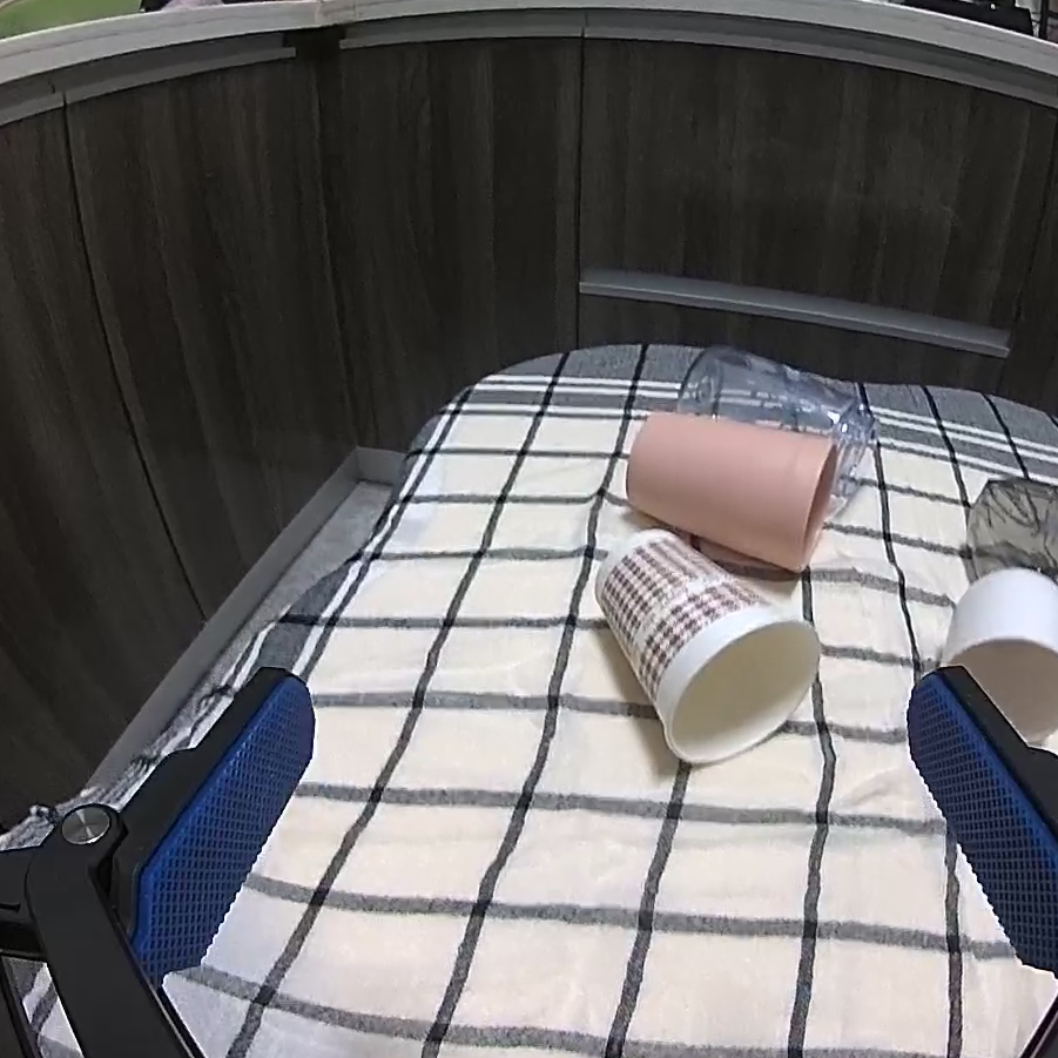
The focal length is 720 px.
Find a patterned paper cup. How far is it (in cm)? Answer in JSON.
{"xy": [720, 659], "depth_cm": 25.8}
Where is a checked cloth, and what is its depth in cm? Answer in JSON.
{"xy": [517, 951], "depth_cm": 21.0}
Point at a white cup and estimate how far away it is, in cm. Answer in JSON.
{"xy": [1013, 627], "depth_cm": 26.6}
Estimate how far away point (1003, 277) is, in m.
0.803
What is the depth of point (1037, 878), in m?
0.064
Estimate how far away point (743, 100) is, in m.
0.764
